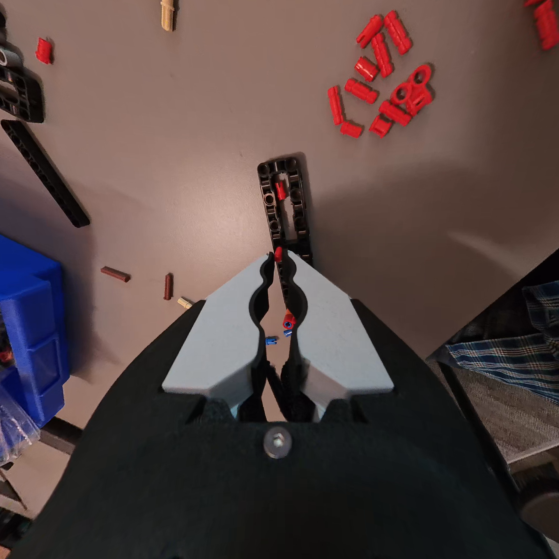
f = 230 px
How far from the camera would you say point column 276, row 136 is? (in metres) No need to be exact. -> 0.13 m
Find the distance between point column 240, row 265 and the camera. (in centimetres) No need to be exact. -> 17 cm
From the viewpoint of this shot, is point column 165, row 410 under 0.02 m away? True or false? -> false
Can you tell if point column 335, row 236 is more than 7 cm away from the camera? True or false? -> true
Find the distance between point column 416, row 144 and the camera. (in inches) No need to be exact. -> 5 in
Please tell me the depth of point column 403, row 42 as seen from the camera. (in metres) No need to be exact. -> 0.10 m
